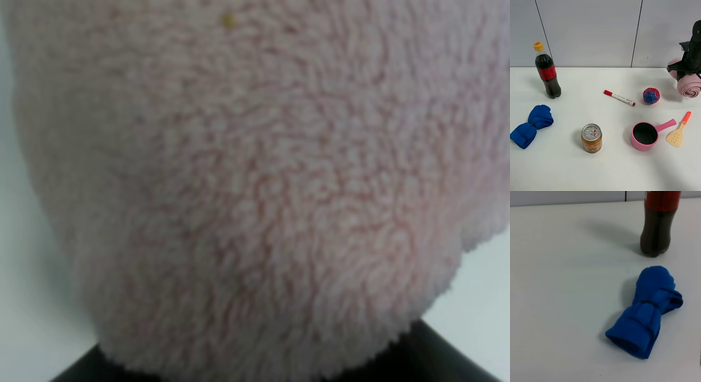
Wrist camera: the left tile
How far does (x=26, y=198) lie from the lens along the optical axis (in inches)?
6.89

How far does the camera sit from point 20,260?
17.9 cm

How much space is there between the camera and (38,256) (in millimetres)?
180

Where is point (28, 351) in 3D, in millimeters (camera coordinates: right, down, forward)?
(-39, 27, 83)

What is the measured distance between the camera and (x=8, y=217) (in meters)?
0.175

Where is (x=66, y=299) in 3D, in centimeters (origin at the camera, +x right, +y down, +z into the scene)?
(-7.2, 4.1, 18.5)

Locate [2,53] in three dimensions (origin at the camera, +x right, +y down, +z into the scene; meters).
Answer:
(-0.086, -0.047, 0.165)

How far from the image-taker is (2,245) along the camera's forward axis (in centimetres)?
17.7

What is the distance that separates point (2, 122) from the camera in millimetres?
169

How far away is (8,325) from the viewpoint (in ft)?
0.601

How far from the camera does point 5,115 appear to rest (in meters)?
0.169

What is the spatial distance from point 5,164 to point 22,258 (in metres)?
0.035

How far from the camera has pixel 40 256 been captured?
0.180 meters
